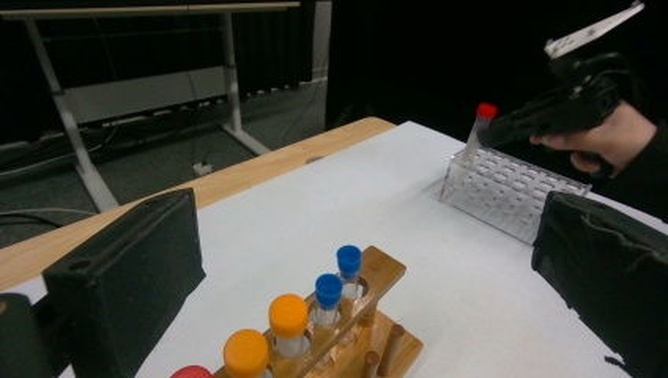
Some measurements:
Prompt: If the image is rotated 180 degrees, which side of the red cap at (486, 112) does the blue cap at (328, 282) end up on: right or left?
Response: right

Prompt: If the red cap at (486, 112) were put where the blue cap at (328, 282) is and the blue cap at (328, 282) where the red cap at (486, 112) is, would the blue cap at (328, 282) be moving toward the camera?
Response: no

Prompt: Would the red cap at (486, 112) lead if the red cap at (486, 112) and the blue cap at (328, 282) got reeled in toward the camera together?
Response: no

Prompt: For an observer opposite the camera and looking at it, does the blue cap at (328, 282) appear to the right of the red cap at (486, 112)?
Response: yes

